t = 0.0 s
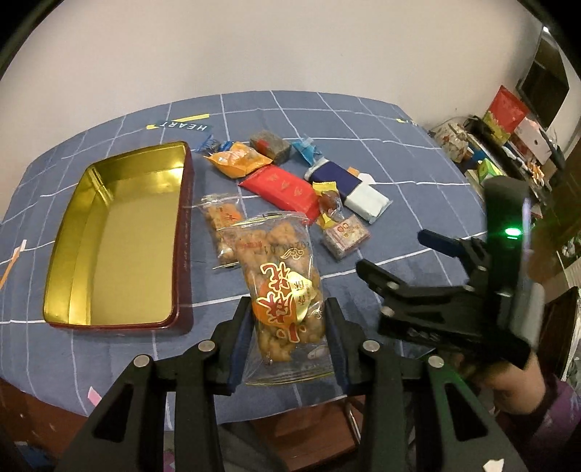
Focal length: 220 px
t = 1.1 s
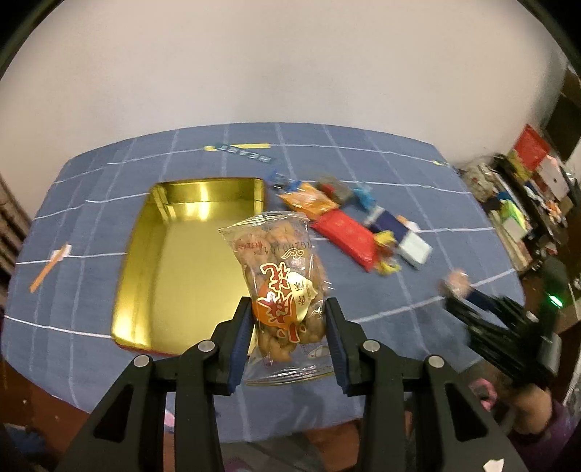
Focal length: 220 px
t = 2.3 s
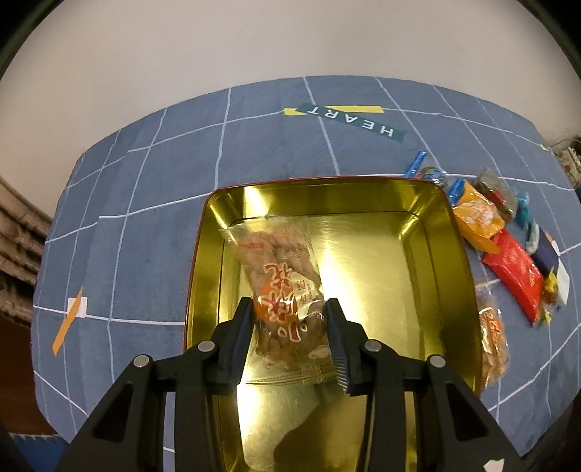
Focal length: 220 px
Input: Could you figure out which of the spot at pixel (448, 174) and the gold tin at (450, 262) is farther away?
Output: It would be the spot at pixel (448, 174).
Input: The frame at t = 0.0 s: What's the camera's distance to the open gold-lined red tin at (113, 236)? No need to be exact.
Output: Somewhere near 0.22 m.
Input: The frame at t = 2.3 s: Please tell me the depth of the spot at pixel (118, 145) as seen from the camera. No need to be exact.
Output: About 0.29 m from the camera.
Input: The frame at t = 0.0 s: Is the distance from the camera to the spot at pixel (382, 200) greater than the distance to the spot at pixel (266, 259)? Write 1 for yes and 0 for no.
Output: 1
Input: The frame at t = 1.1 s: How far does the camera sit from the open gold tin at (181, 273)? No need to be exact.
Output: About 0.27 m from the camera.
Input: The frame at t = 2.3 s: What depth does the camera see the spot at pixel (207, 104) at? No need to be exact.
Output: 0.29 m from the camera.
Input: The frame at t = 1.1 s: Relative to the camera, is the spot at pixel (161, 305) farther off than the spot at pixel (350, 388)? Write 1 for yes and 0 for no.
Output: 1
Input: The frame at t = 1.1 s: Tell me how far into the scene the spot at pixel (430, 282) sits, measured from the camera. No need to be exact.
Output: That's 0.31 m.
